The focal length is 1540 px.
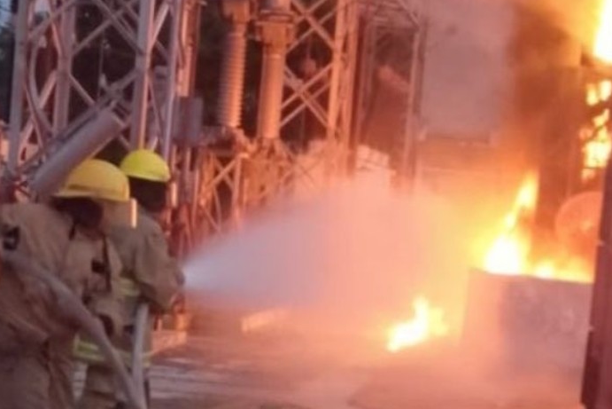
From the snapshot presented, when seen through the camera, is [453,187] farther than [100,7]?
Yes

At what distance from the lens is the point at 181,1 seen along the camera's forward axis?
1410cm

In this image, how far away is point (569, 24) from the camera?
1699 centimetres

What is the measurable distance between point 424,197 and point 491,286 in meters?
12.9

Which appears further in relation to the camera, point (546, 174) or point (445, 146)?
point (445, 146)

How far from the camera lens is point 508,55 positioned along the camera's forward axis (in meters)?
19.8

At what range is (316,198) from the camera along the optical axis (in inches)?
888

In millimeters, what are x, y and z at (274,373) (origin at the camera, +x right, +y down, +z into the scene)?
(-297, 1580, 14477)

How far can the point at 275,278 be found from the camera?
896 inches

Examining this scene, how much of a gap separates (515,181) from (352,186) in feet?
19.7

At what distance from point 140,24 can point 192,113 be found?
1.33 meters

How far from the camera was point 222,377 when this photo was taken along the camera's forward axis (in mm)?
13685

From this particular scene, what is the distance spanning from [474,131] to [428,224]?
1819mm

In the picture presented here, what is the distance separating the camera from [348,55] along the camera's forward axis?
22292mm

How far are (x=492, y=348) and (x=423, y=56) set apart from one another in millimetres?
12801

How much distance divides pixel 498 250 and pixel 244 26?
5369mm

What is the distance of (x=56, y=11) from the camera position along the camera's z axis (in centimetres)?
1364

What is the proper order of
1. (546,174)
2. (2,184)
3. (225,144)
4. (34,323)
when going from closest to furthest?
(34,323), (2,184), (546,174), (225,144)

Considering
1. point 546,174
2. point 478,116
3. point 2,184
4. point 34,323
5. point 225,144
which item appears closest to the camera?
point 34,323

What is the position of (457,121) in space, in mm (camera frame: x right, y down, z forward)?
(2707, -1487, 27436)

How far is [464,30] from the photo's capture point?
2606cm

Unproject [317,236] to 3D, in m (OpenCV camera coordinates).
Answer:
(0.17, 0.48, 23.04)

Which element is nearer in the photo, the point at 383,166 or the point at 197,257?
the point at 197,257
